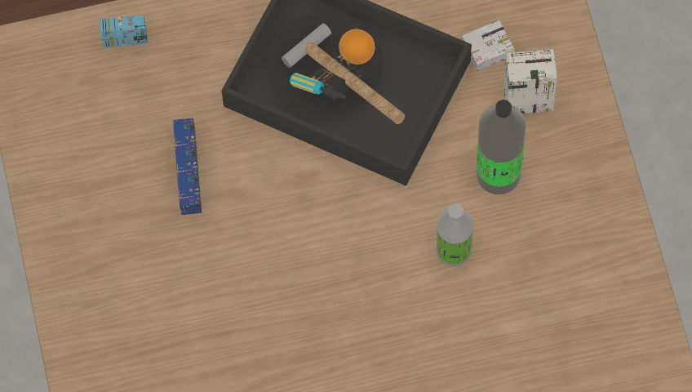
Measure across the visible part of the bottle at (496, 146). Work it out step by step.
Actual size ≈ 8.8 cm
Edges: (477, 145), (523, 148)
Apparent size = √((523 − 477)² + (148 − 145)²) = 46 px
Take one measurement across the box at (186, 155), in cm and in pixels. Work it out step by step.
Actual size ≈ 19.1 cm
Edges: (183, 119), (191, 213)
Apparent size = √((191 − 183)² + (213 − 119)²) = 94 px
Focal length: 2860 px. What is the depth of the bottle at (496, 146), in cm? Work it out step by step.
Distance = focal length × actual size ÷ apparent size = 2860 × 8.8 ÷ 46 = 547.1 cm
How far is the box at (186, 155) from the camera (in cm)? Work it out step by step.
Distance = focal length × actual size ÷ apparent size = 2860 × 19.1 ÷ 94 = 581.1 cm
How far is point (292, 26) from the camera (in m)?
5.693
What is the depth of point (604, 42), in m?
6.746
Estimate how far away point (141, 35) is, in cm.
567.6
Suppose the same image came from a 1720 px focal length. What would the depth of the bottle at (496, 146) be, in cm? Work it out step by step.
Distance = focal length × actual size ÷ apparent size = 1720 × 8.8 ÷ 46 = 329.0 cm
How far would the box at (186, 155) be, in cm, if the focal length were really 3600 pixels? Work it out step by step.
Distance = focal length × actual size ÷ apparent size = 3600 × 19.1 ÷ 94 = 731.5 cm
